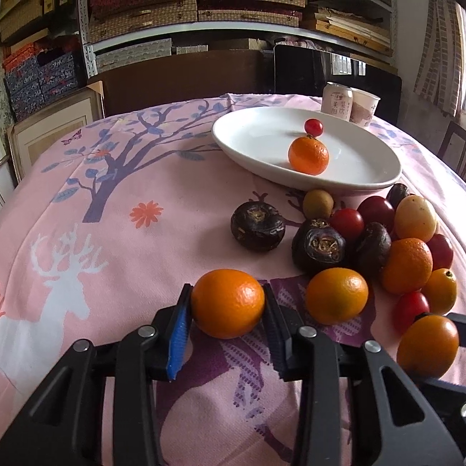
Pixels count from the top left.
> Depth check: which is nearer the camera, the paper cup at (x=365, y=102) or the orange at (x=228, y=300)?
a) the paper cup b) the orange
b) the orange
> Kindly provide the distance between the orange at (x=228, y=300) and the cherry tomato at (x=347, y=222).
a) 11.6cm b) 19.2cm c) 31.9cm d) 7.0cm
a) 11.6cm
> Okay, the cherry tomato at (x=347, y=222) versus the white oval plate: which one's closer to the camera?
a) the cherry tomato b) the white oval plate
a) the cherry tomato
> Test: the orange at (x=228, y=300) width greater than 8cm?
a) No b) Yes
a) No
